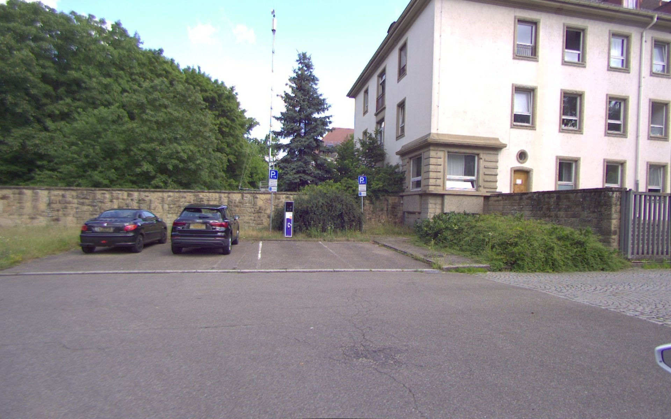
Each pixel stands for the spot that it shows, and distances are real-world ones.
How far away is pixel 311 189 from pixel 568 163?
47.3 ft

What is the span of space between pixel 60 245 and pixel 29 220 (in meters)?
8.17

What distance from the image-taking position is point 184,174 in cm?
2783

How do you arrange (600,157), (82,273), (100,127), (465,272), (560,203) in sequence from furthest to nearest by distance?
(100,127) → (600,157) → (560,203) → (465,272) → (82,273)

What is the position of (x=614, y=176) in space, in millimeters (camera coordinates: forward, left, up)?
(19816, -15910, 1989)

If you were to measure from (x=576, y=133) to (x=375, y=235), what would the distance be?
12.7m

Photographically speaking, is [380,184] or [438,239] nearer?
[438,239]

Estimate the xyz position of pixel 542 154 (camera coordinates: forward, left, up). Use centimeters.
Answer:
(1865, -1107, 301)

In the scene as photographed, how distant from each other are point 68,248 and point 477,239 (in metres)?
13.6

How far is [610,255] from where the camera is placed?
11138 millimetres

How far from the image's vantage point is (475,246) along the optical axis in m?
11.7

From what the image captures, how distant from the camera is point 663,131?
20.2 meters

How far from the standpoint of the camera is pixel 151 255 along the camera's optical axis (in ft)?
34.0

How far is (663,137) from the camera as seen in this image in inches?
796

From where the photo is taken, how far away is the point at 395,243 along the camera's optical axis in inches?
551

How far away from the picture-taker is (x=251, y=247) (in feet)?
40.8

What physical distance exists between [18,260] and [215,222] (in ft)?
16.3

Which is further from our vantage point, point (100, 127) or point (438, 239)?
point (100, 127)

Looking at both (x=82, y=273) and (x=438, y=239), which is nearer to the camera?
(x=82, y=273)

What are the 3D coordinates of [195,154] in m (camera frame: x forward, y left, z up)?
(28.09, 11.64, 4.53)

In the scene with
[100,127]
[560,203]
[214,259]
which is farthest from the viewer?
[100,127]

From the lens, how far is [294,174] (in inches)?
803

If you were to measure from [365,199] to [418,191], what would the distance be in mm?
3382
